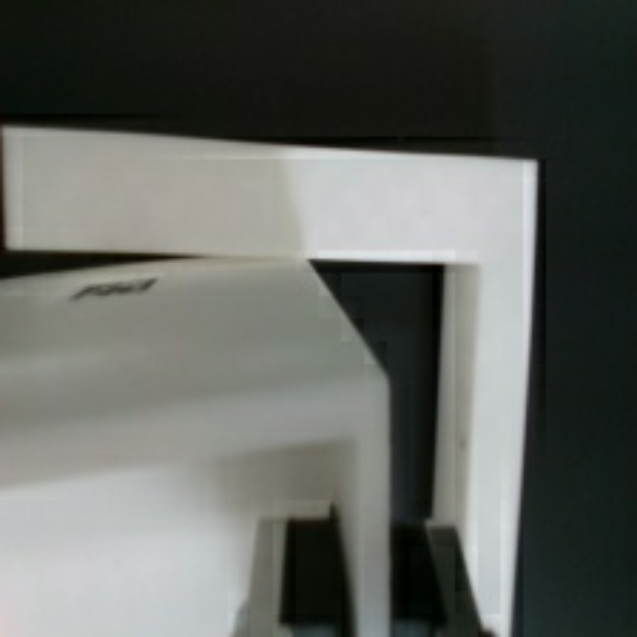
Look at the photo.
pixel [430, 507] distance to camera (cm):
19
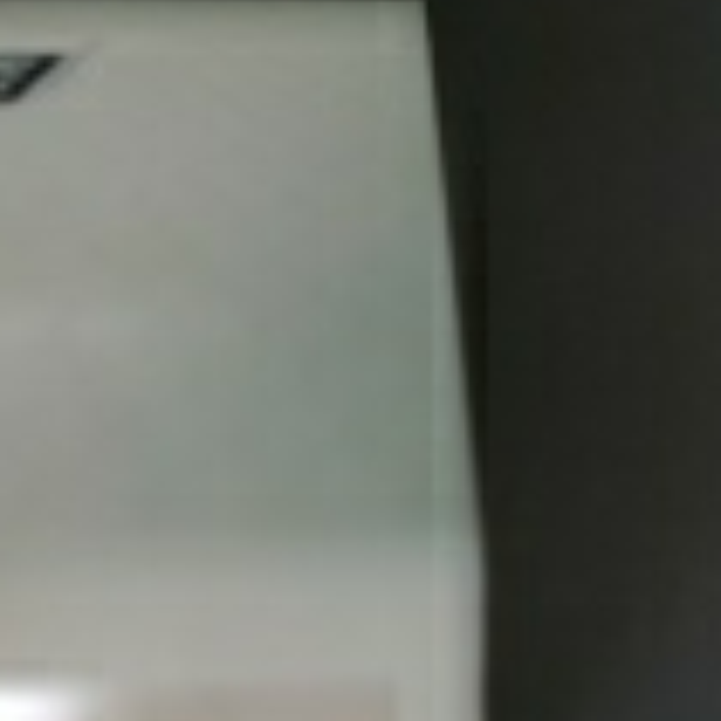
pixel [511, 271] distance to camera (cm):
18
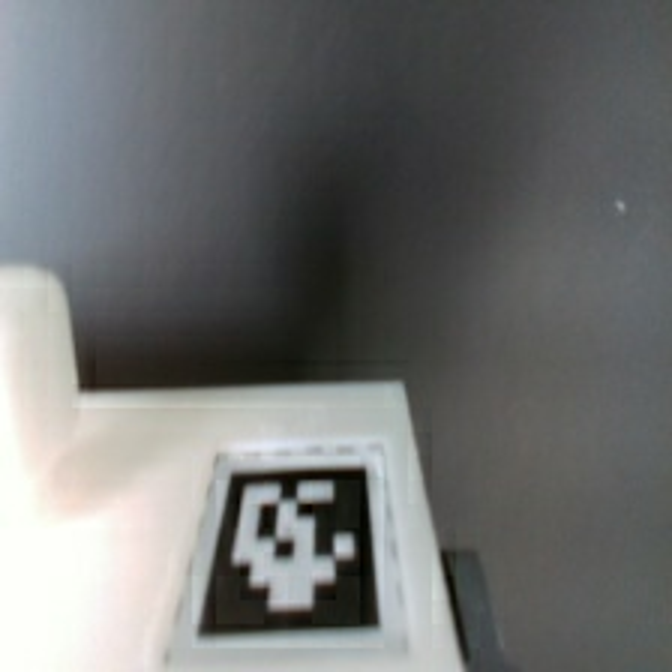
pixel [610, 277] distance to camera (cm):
12
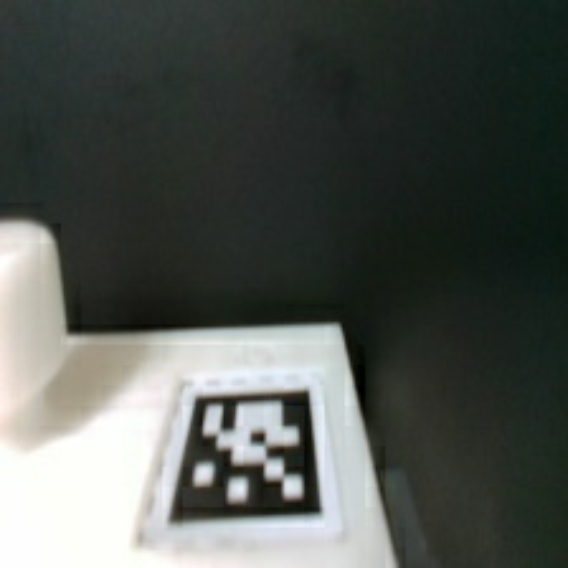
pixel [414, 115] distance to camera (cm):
9
